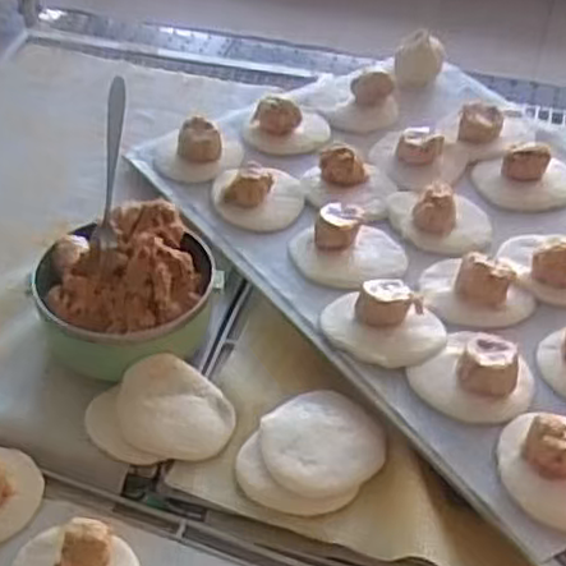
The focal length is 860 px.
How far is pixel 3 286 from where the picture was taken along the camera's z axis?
29.56 inches

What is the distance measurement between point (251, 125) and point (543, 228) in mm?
315

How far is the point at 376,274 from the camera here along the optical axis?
0.766m

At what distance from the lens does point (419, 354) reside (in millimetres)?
677

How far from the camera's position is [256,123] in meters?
0.948

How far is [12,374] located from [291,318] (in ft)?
0.768

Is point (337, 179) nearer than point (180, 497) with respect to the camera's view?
No

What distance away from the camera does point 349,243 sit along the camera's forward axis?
78.1 cm

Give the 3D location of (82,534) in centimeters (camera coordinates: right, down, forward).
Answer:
(-13.0, 16.3, 53.4)

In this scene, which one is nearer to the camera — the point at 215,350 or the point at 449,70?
the point at 215,350

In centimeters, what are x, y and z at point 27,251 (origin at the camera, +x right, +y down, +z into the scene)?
(-24.2, -3.1, 80.4)

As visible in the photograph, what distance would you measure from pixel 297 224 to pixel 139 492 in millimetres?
314

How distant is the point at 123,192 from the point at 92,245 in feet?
0.705

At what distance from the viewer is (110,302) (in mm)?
693

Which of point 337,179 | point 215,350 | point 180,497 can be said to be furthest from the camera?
point 337,179

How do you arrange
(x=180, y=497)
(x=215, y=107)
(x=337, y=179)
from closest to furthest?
(x=180, y=497) < (x=337, y=179) < (x=215, y=107)

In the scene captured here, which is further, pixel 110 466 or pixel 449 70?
pixel 449 70

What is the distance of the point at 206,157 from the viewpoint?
0.890 meters

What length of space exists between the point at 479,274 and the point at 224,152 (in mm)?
308

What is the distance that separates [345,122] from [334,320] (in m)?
0.337

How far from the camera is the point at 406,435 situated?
2.090ft

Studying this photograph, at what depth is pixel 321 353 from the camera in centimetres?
69.8

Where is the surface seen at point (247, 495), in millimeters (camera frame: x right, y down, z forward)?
(-25, 152, 606)
